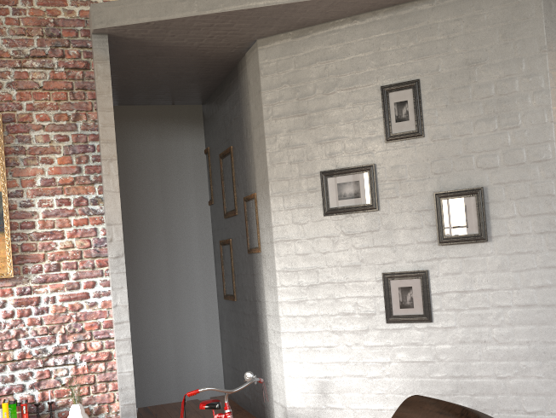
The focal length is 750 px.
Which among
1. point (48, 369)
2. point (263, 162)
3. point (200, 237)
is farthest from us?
point (200, 237)

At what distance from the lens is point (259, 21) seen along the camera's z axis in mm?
5182

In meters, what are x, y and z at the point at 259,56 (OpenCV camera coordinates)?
(-0.13, -1.11, 5.58)

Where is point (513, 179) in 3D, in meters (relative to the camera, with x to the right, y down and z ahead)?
(1.45, -0.18, 4.56)

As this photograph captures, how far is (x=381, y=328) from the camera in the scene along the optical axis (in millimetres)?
5034

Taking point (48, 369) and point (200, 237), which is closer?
point (48, 369)

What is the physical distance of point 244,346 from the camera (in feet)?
21.9

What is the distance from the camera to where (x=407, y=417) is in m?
2.79

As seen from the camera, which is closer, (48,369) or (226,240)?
(48,369)

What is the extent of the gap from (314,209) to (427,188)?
860mm

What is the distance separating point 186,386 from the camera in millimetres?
7548

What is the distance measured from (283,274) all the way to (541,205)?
74.7 inches

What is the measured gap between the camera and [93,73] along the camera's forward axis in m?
5.34

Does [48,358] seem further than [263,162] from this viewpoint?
No

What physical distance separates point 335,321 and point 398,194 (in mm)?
992

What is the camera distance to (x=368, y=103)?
5.10 meters

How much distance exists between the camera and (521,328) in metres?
4.52

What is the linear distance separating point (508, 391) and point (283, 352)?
165cm

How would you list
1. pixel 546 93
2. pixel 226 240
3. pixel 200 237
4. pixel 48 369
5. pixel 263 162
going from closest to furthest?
pixel 546 93 < pixel 48 369 < pixel 263 162 < pixel 226 240 < pixel 200 237

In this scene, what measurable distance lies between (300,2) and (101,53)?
141 cm

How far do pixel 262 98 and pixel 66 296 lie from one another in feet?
6.38

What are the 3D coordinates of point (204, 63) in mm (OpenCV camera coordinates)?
(-586, -1171, 6203)

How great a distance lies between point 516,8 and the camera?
180 inches
